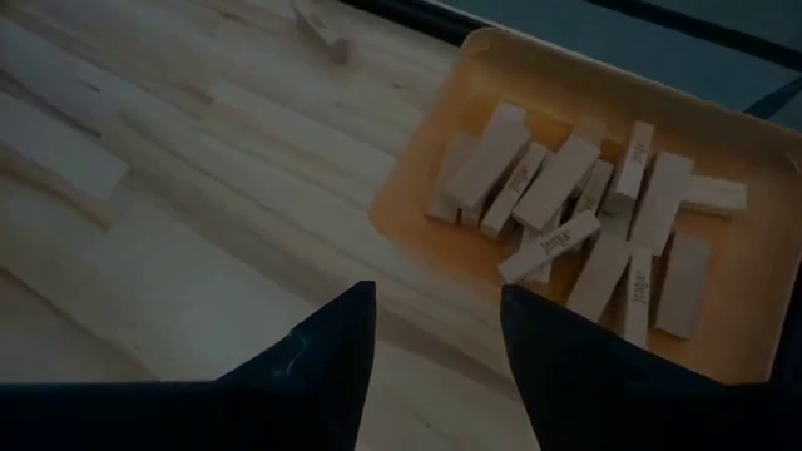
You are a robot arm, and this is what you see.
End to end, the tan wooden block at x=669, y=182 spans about 7.4cm.
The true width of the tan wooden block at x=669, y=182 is 2.7cm.
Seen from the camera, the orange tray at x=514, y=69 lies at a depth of 34.0cm.
